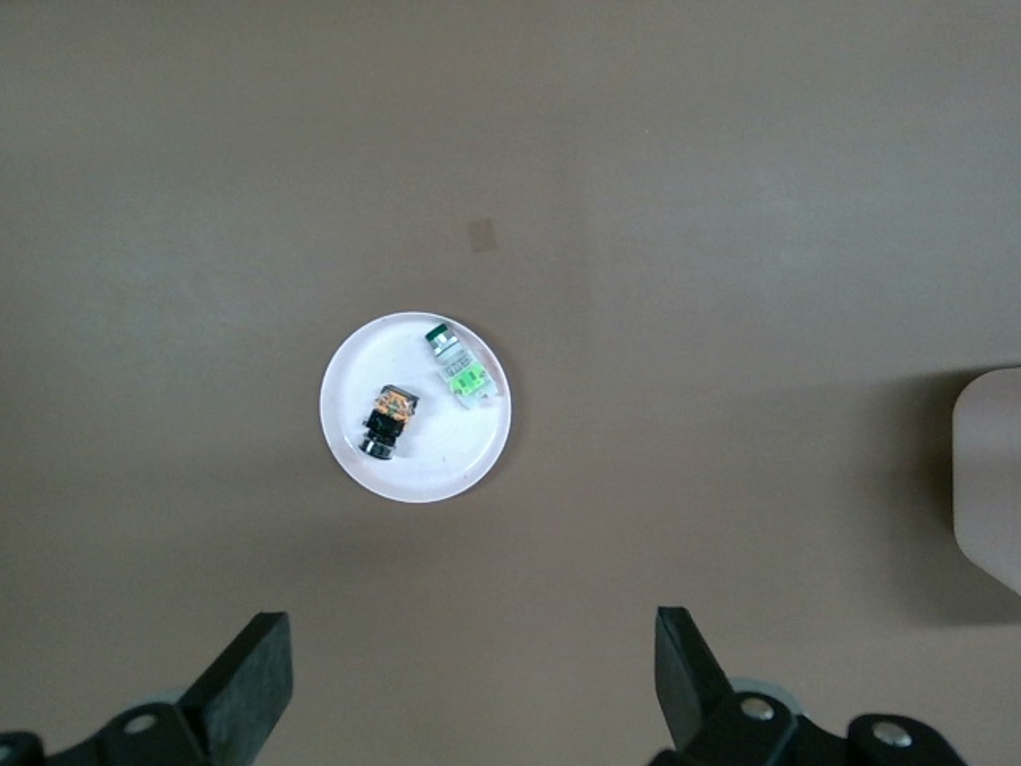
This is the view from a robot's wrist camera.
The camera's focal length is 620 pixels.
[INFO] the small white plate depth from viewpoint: 615 mm.
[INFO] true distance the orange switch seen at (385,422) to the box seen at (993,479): 536 mm.
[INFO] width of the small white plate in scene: 186 mm.
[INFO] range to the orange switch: 585 mm.
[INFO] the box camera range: 523 mm.
